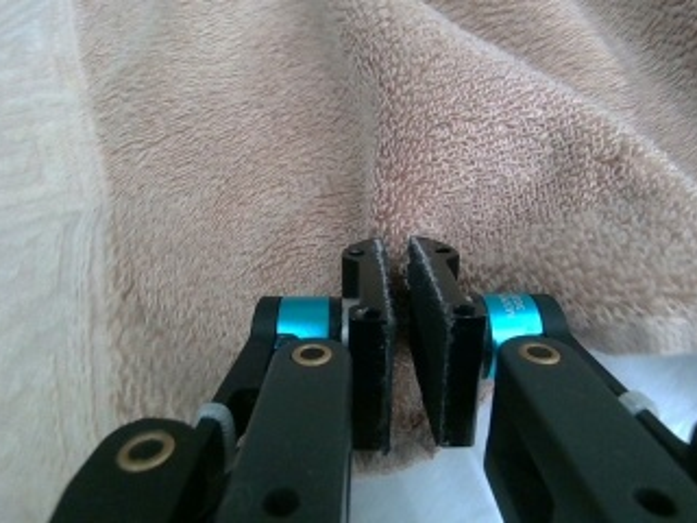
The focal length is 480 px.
Compared with the surface at 587,53, is the surface at 316,308 farther from the camera? Answer in JSON.
Answer:
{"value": false}
Checking: how far is the surface at 395,245 from my camera right now? Give it in mm. Answer in JSON.
Answer:
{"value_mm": 113}
please estimate depth for the surface at 606,297
Give it in mm. Answer in JSON.
Answer:
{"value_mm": 96}
Please compute the straight-line distance between the surface at 412,149 and the surface at 316,308. Give it in mm. Answer in JSON.
Answer:
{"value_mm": 60}
Let me know the depth of the surface at 279,195. Give it in mm. Answer in JSON.
Answer:
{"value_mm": 139}
Which is nearer in depth, the surface at 624,99 or the surface at 412,149? Answer in JSON.
Answer:
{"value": "surface at 412,149"}
